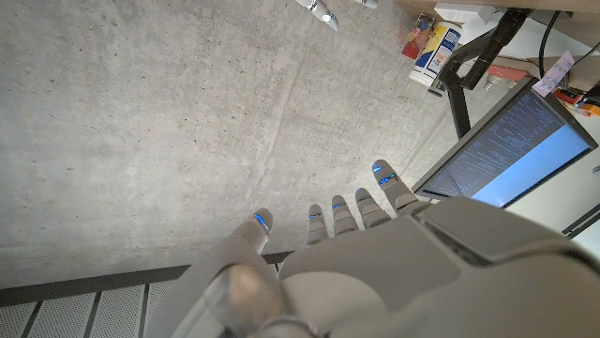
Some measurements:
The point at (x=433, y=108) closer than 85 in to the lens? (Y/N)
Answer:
Y
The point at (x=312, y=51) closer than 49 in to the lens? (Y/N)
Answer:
Y
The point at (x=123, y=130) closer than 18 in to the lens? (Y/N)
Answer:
N
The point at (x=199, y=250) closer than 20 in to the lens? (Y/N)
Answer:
N
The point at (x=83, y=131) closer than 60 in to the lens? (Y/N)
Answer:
Y
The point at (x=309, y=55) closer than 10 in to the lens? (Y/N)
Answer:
N
